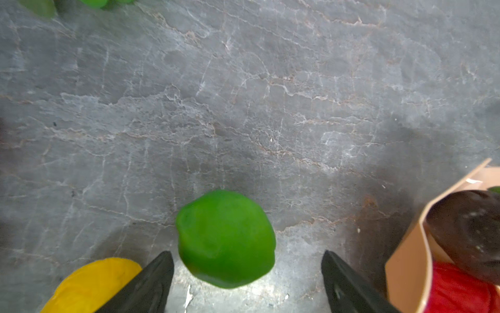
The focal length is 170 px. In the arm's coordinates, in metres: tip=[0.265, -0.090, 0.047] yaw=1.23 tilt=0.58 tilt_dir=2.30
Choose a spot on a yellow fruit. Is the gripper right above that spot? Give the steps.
Yellow fruit: pixel (94, 283)
Going straight down, the gripper lands at: (247, 260)
Gap right in the image ≈ -0.074 m
Gap up in the image ≈ -0.006 m
Image right, in the arm's axes = (cos(yaw), sin(yaw)) = (cos(1.23), sin(1.23)) = (0.334, 0.942)
Image up, in the arm's axes = (-sin(yaw), cos(yaw)) = (-0.942, 0.334)
Move = gap right × image right + gap up × image up = -0.074 × (0.334, 0.942) + (-0.006) × (-0.942, 0.334) = (-0.019, -0.072) m
New position = tip + move = (0.265, -0.090) + (-0.019, -0.072) = (0.246, -0.162) m
Length of the move = √((-0.019)² + (-0.072)²) = 0.074 m
Lined up (within 0.02 m)? 0.074 ≥ 0.02, so no
